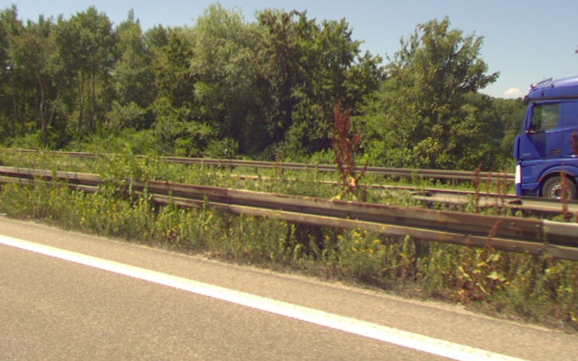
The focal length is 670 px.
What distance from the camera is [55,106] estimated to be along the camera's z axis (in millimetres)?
58123

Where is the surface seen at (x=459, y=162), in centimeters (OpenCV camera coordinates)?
(842, -87, 3345)

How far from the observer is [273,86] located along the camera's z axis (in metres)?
40.8

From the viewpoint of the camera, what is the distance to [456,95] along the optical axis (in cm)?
3204

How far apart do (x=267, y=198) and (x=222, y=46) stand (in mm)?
34760

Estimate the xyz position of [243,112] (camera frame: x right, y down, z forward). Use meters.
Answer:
(-2.87, -4.20, 42.44)

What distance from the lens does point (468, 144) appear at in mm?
33305

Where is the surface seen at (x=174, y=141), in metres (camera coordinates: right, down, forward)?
(-7.70, -2.61, 45.30)

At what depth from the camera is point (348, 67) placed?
1487 inches

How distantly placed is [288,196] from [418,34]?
2553cm

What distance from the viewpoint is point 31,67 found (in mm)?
63278

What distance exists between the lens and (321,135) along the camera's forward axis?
38.8 metres

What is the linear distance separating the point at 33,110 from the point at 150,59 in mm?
20632

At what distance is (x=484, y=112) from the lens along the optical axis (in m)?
32.3

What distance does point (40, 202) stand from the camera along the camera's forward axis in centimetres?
1137

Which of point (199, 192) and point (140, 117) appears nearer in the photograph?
point (199, 192)

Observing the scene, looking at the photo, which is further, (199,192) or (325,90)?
(325,90)

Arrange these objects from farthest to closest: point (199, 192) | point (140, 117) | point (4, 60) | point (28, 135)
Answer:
point (28, 135) → point (4, 60) → point (140, 117) → point (199, 192)

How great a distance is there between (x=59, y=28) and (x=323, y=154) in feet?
126

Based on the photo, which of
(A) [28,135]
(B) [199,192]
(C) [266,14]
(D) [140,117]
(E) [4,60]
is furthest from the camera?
(A) [28,135]

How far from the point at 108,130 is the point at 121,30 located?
44.1 feet

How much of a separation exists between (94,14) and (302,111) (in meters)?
28.7

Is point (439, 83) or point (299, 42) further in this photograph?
point (299, 42)
